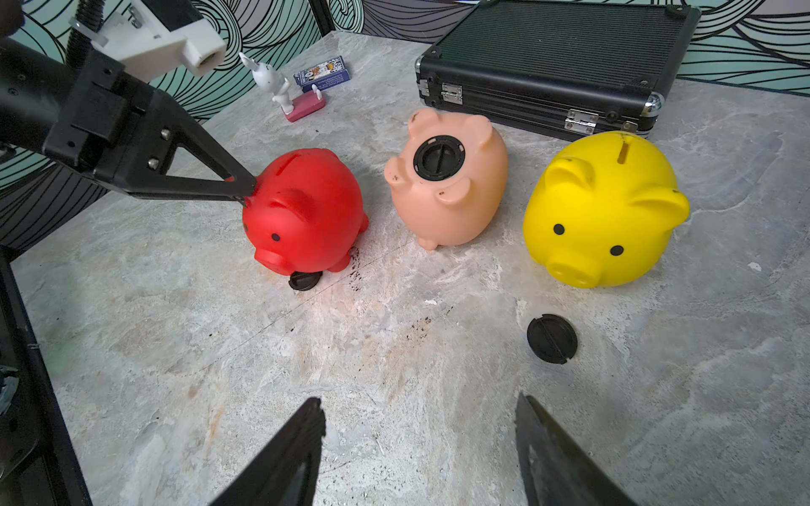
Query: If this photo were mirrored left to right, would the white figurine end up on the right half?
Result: yes
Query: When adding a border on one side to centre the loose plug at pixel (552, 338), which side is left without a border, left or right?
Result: left
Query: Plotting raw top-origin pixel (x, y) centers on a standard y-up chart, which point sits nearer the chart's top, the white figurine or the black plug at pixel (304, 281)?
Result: the black plug
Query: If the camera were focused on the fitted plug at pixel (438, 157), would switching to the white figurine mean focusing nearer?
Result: no
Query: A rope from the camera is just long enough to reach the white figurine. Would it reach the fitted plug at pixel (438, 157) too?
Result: yes
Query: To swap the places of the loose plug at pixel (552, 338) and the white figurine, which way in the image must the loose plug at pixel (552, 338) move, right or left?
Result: left
